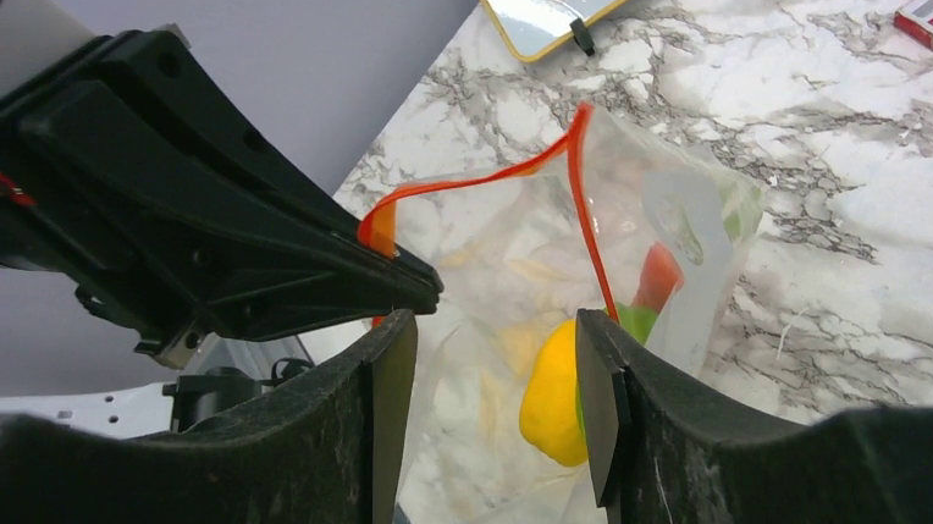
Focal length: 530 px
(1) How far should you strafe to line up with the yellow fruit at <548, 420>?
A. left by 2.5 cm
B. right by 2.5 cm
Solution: B. right by 2.5 cm
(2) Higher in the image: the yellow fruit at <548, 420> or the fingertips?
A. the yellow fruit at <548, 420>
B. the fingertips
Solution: B. the fingertips
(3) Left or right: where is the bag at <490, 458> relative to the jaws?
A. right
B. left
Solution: B. left
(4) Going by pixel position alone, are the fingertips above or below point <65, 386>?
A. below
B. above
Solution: B. above
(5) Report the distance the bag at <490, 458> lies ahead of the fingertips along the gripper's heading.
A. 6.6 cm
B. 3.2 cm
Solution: A. 6.6 cm
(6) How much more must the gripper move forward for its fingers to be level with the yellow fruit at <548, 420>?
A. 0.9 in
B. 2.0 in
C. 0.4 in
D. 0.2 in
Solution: B. 2.0 in
